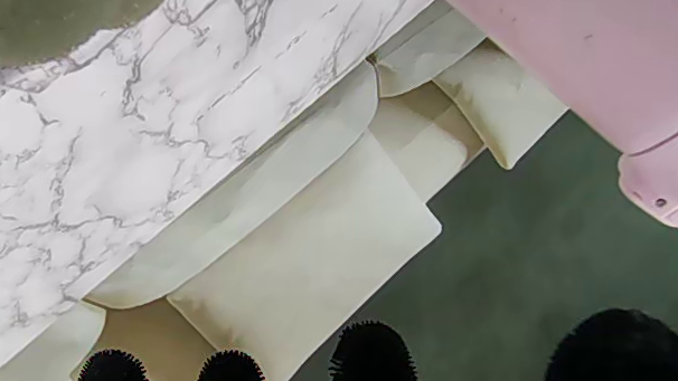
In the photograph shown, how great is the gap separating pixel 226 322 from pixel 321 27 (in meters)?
0.323

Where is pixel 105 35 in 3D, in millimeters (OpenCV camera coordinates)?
(-83, -56, 215)

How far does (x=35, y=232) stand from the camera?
282mm

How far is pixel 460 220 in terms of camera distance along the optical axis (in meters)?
0.775

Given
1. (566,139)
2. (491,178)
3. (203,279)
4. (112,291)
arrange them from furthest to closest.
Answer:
(566,139), (491,178), (203,279), (112,291)

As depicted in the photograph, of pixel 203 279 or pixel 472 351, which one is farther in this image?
pixel 472 351

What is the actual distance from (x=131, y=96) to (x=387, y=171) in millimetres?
508

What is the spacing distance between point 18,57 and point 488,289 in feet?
2.298

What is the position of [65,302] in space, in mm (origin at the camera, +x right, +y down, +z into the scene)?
(-190, 77, 396)

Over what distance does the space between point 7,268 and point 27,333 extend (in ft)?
0.380

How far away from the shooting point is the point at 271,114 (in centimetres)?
47.2

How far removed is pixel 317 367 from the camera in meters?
0.627

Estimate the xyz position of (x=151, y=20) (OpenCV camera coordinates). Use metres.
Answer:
(-0.073, -0.065, 0.236)

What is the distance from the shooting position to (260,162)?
680 millimetres

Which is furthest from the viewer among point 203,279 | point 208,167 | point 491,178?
point 491,178

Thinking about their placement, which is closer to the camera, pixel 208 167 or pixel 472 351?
pixel 208 167

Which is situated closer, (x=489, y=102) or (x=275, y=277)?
(x=275, y=277)

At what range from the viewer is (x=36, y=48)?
105 millimetres

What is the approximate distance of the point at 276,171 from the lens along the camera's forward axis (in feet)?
2.250

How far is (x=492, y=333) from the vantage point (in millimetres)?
729

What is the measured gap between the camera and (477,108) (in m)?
0.831

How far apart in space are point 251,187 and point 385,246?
0.554ft

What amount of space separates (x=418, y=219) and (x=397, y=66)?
205 millimetres
